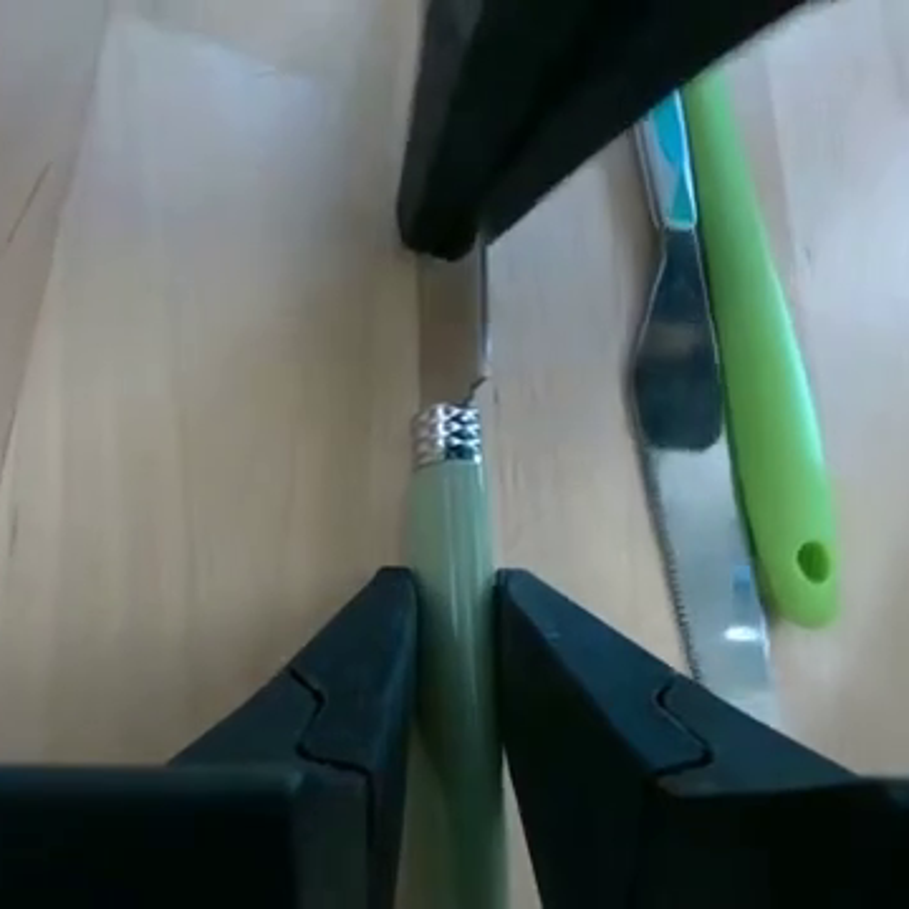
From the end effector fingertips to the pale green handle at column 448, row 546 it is 14 mm.
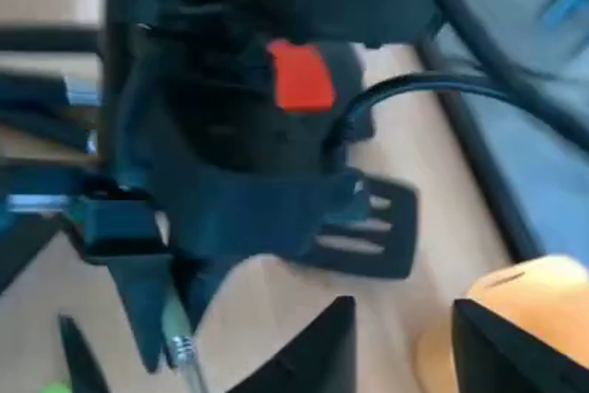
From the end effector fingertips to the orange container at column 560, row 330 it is 341 mm.
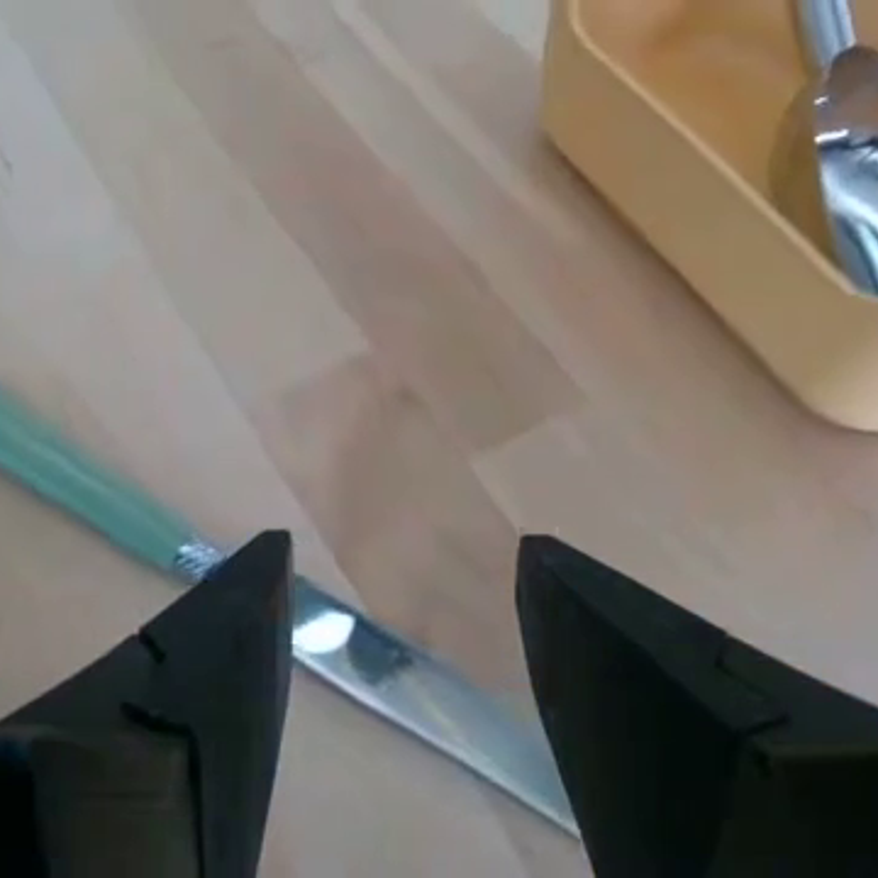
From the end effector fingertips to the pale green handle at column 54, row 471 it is 139 mm.
